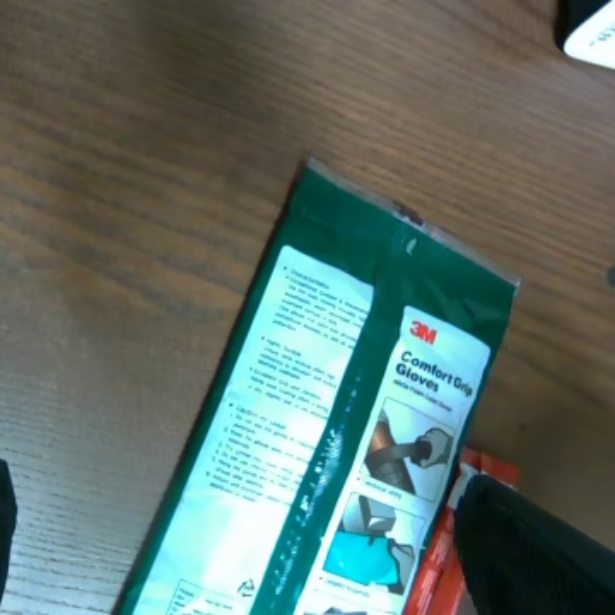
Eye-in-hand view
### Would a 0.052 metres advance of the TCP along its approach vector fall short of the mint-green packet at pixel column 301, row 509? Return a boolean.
True

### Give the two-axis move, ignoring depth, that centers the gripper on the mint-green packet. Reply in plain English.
The lateral and vertical move bringing the gripper in line with the mint-green packet is 0.033 metres right and 0.123 metres down.

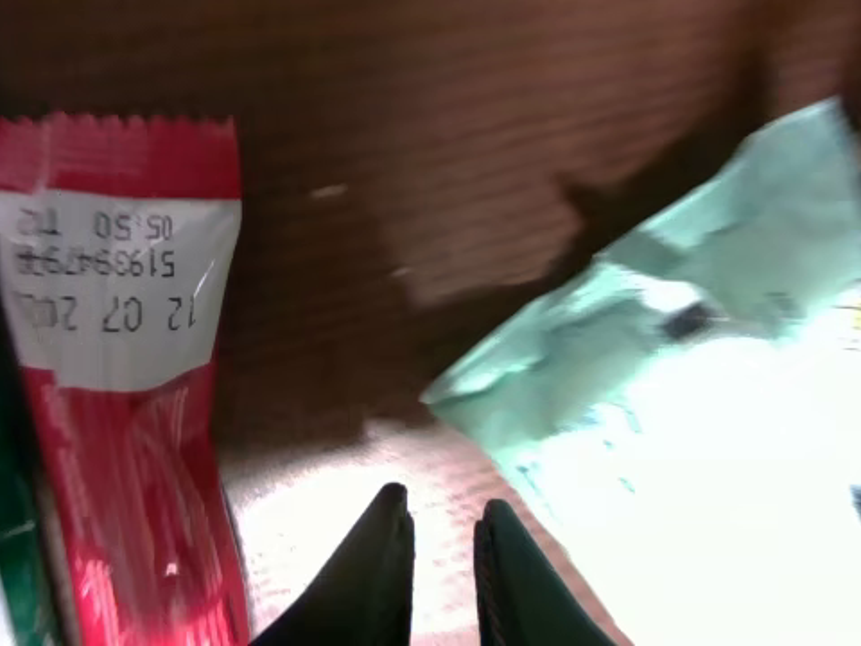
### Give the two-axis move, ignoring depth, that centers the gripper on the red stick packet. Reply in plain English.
The lateral and vertical move bringing the gripper in line with the red stick packet is 0.041 metres left and 0.055 metres up.

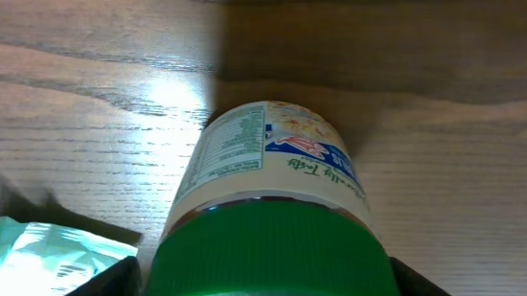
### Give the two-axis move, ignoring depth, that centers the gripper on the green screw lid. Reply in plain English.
The lateral and vertical move bringing the gripper in line with the green screw lid is 0.003 metres right and 0.031 metres up.

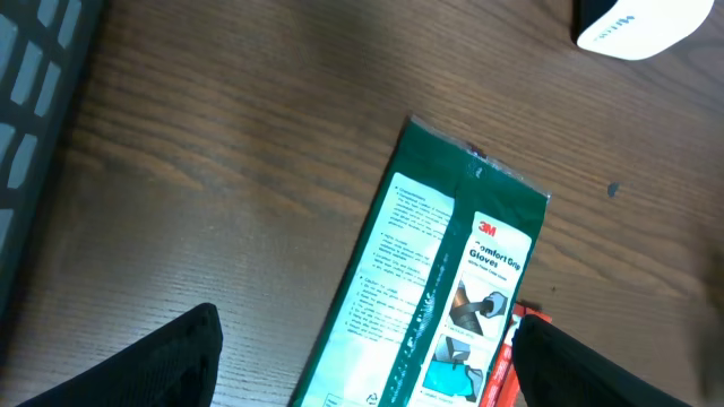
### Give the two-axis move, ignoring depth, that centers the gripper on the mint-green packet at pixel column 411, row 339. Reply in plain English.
The lateral and vertical move bringing the gripper in line with the mint-green packet is 0.033 metres right and 0.126 metres down.

